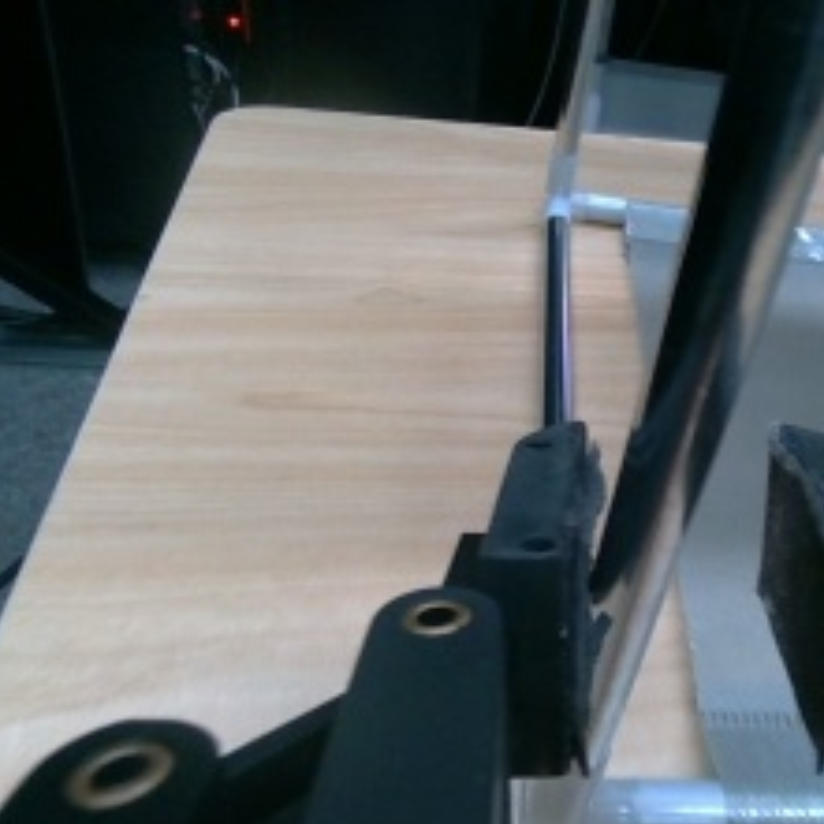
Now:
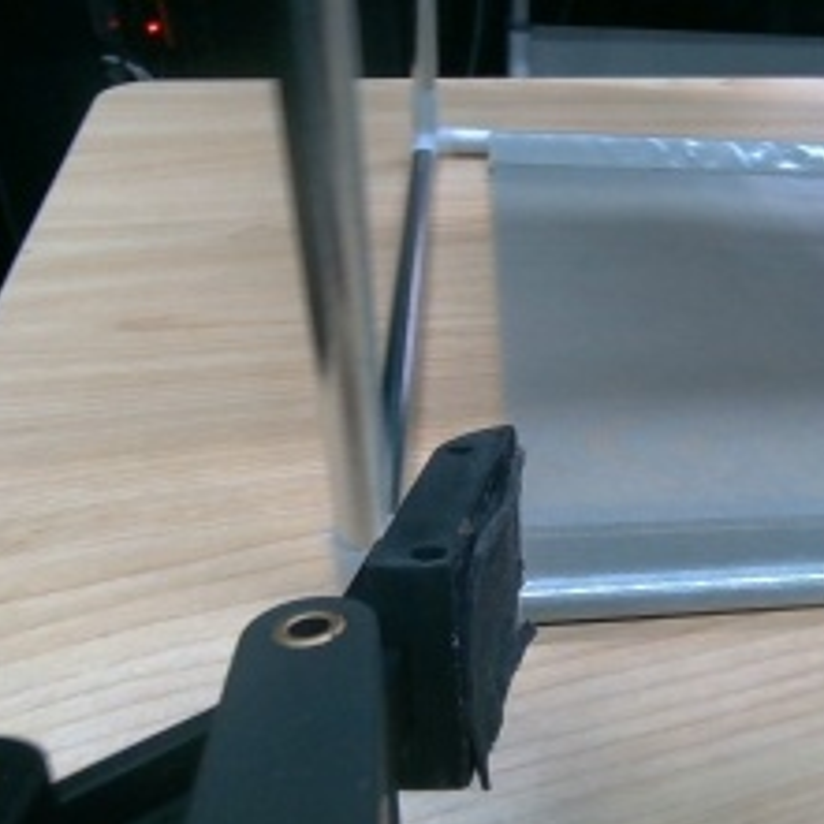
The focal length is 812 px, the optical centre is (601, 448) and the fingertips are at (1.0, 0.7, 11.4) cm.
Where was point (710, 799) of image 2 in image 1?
out of view
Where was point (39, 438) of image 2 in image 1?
[159, 539]
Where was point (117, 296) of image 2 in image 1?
[239, 363]
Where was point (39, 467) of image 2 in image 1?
[159, 579]
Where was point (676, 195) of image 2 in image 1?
[822, 294]
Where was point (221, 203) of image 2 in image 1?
[346, 257]
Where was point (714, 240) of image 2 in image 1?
out of view
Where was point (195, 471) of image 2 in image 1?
[333, 601]
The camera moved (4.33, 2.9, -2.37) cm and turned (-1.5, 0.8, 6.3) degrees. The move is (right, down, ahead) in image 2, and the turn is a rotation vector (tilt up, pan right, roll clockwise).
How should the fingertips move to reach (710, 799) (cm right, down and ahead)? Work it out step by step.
In image 1: out of view, so can't triangulate
Depth by eye ≈ 14.5 cm
Right of the camera = (x − centre x) × depth ÷ focal length = (710 − 601) × 14.5 ÷ 812 = 1.9 cm
Down from the camera = (y − centre y) × depth ÷ focal length = (799 − 448) × 14.5 ÷ 812 = 6.3 cm
Offset = (right, down, depth) − fingertips = (1.9, 6.3, 14.5) − (1.0, 0.7, 11.4) = (0.9, 5.6, 3.1) cm
Between the fingers? no
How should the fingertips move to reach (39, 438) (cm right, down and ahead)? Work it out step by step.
In image 1: (159, 539)
Lens distortion: small
Without the rotation = (159, 539) rotated by (1.5, -0.8, -6.3) degrees = (157, 567)
Shift in y = 567 − 438 = 129 px
Pixels from centre = 567 − 448 = 119 px
Depth = (focal length × move down − pixels from centre × move ahead) ÷ shift = (812 × 2.9 − 119 × (-2.37)) ÷ 129 = (2354.8 − (-282.03)) ÷ 129 = 2636.83 ÷ 129 = 20.4 cm
Right of the camera ≈ -14.3 cm
Down from the camera ≈ -0.3 cm
Offset = (right, down, depth) − fingertips = (-14.3, -0.3, 20.4) − (1.0, 0.7, 11.4) = (-15.3, -1.0, 9.0) cm
Between the fingers? no
